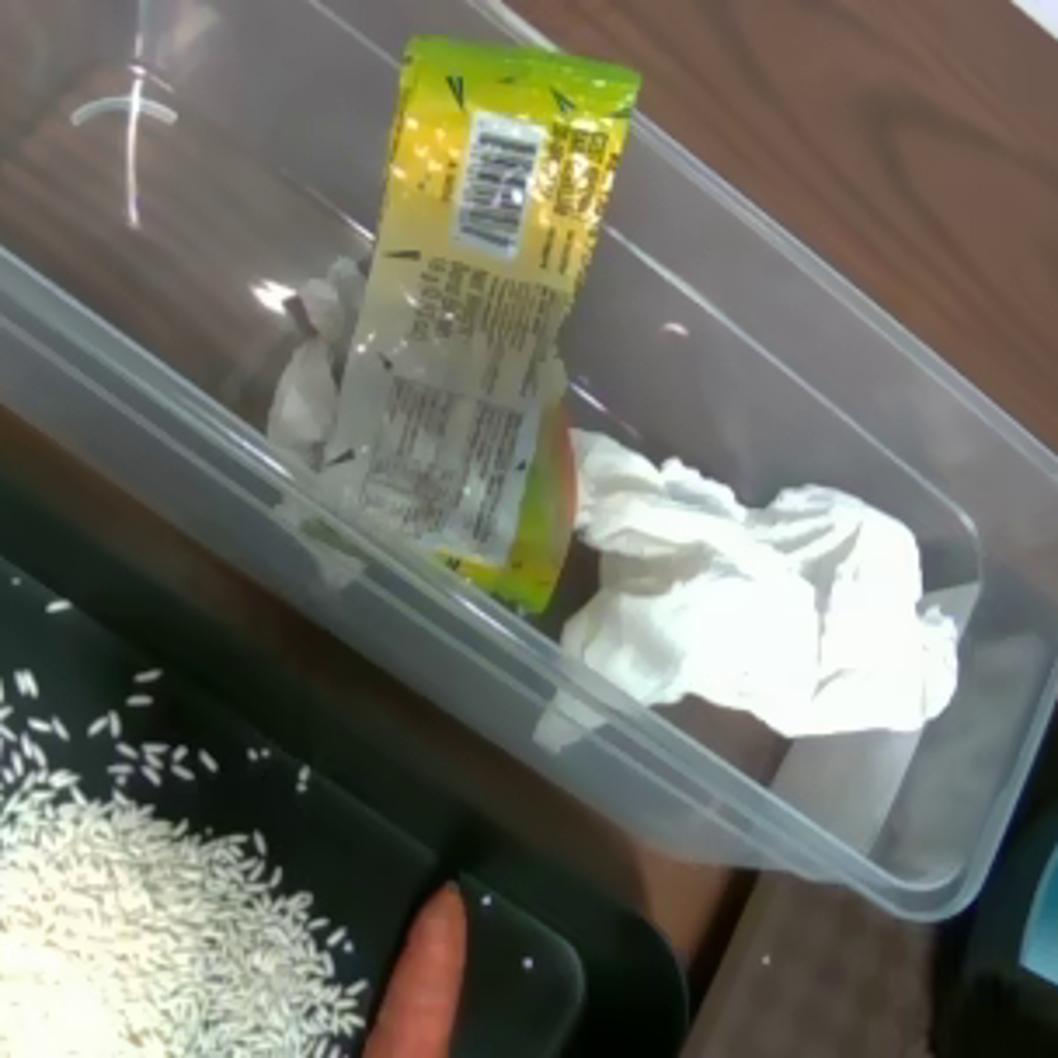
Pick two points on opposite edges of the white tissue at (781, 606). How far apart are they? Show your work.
Physical size ≈ 9.8 cm
Endpoints: (602, 564), (954, 647)
Apparent size = √((954 − 602)² + (647 − 564)²) = 362 px
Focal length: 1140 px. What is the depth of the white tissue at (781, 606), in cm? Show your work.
Distance = focal length × physical size / apparent size = 1140 × 9.8 / 362 = 30.9 cm
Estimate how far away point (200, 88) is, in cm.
34.4
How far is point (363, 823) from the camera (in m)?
0.317
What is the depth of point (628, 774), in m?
0.295
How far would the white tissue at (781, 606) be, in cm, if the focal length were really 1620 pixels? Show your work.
Distance = focal length × physical size / apparent size = 1620 × 9.8 / 362 = 43.9 cm
